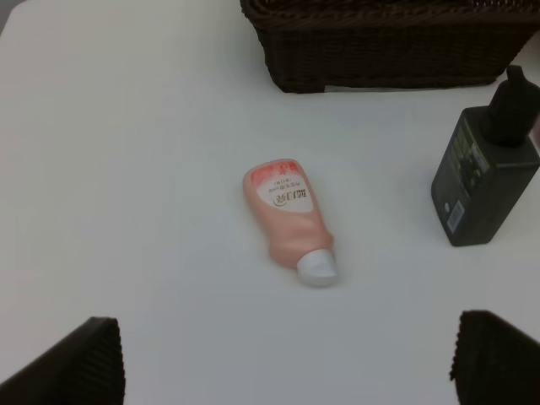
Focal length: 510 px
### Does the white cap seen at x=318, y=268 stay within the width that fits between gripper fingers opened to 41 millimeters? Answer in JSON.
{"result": true}

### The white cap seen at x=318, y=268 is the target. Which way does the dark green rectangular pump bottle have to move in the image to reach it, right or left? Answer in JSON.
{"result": "left"}

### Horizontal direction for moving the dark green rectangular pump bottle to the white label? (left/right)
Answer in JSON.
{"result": "left"}

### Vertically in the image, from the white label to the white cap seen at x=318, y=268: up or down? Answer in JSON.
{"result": "down"}

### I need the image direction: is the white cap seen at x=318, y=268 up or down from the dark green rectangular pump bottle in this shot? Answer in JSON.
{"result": "down"}

